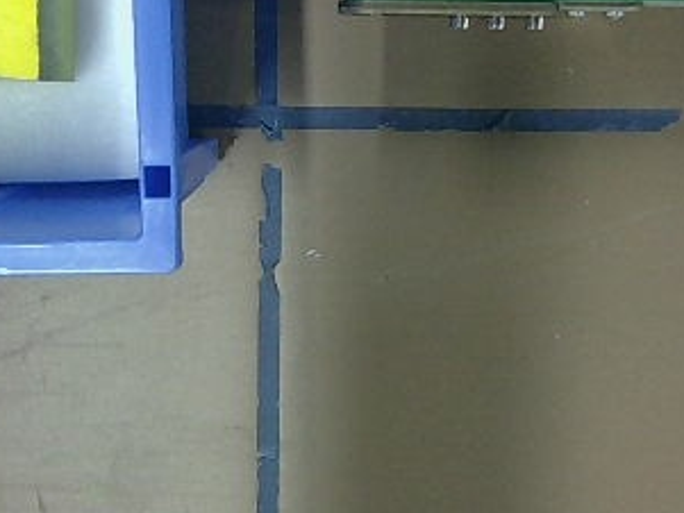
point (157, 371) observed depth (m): 0.491
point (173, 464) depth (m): 0.498
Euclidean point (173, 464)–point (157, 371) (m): 0.045
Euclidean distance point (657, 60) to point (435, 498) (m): 0.227
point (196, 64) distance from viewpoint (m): 0.466
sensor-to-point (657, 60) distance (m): 0.468
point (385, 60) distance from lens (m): 0.467
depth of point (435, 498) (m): 0.502
